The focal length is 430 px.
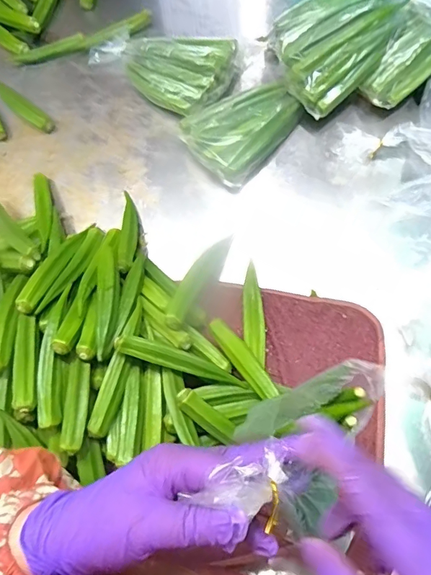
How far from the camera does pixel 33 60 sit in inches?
26.90

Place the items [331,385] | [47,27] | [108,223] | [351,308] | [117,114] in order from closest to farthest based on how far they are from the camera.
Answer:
1. [331,385]
2. [351,308]
3. [108,223]
4. [117,114]
5. [47,27]

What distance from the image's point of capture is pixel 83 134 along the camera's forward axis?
24.26 inches

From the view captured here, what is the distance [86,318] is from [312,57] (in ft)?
1.36

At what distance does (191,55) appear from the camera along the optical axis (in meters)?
0.58

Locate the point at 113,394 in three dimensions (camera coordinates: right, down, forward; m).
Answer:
(-0.102, 0.107, 0.429)

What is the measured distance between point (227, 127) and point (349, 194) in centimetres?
17.6

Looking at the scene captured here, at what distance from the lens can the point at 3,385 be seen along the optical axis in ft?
1.46

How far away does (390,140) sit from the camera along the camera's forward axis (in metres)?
0.53

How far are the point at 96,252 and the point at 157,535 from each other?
0.35 meters

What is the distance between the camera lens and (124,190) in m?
0.58

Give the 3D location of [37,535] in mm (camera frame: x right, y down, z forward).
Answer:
(-99, 137, 239)

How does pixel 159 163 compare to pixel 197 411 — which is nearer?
pixel 197 411

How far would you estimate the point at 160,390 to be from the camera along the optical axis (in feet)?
1.45

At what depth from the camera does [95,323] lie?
44.3cm

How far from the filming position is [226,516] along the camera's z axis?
0.22m

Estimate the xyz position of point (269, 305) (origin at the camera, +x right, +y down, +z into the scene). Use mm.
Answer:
(63, 21, 498)

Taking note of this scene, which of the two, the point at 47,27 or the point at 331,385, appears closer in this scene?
the point at 331,385

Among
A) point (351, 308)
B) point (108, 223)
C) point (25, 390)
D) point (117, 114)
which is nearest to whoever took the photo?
point (25, 390)

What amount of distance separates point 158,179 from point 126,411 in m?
0.32

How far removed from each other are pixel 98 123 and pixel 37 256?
0.23 m

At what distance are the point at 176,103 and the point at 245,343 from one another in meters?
0.35

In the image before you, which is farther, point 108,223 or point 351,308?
point 108,223
